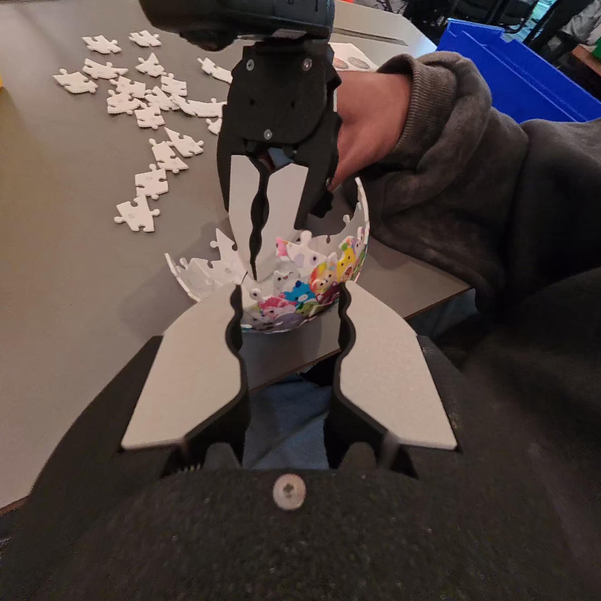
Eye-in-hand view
Input: Work out which of the grey table at column 42, row 278 and point column 342, row 326 is closer to the camera.
Output: point column 342, row 326
Input: What's the distance from my viewpoint to point column 579, row 89?
Output: around 50.7 centimetres
Input: Tell me the distance from the viewpoint to the half-built puzzle ball at column 323, row 278.
Output: around 13.6 centimetres
Input: Tell me how far it is between the grey table at column 42, row 278 and the half-built puzzle ball at column 323, row 278.
Output: around 19.4 centimetres
Input: Distance of point column 39, row 191 from the lens?
Output: around 20.9 centimetres
